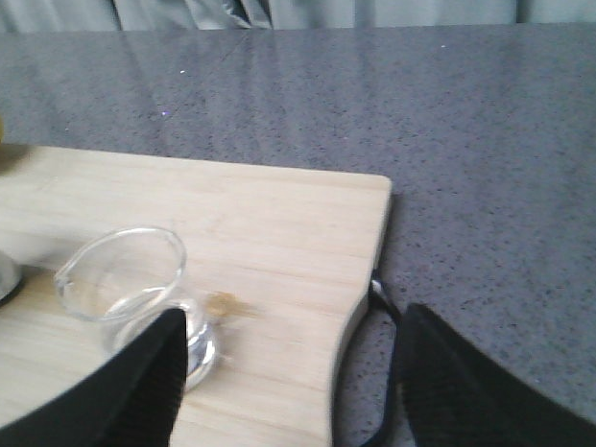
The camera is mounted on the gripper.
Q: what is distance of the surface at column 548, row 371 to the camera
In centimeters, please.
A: 21.4 centimeters.
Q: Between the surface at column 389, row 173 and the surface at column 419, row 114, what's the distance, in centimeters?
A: 9.0 centimeters.
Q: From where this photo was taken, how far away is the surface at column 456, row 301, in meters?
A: 0.248 meters.
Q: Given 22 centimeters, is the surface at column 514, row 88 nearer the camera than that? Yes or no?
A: No.
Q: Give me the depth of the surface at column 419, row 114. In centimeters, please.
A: 40.0 centimeters.
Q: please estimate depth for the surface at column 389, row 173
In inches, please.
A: 13.4 inches.
